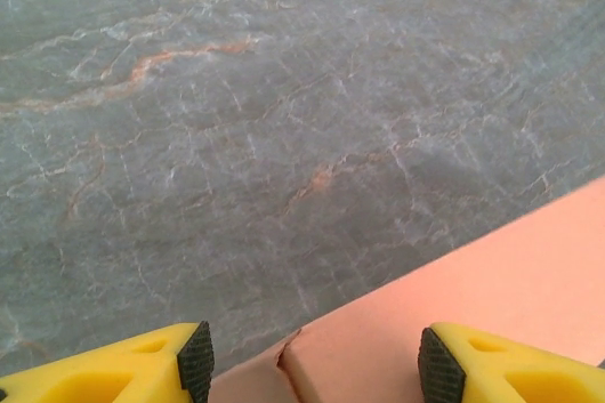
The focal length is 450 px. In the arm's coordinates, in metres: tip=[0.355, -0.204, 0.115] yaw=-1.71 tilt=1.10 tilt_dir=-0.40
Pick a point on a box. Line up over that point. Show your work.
Box: at (564, 281)
Where the gripper would land: (305, 350)
Offset right in the image ~ 0.079 m
Offset up in the image ~ 0.023 m
Image right, in the arm's axes = (cos(yaw), sin(yaw)) = (cos(-1.71), sin(-1.71)) = (-0.139, -0.990)
Image up, in the arm's axes = (-sin(yaw), cos(yaw)) = (0.990, -0.139)
Move = offset right * image right + offset up * image up = 0.079 * (-0.139, -0.990) + 0.023 * (0.990, -0.139) = (0.012, -0.081) m
Goal = tip + move = (0.355, -0.204) + (0.012, -0.081) = (0.367, -0.285) m
Distance to move = sqrt(0.012**2 + (-0.081)**2) = 0.082 m
Lined up to begin with (within 0.02 m)? 0.082 >= 0.02, so no
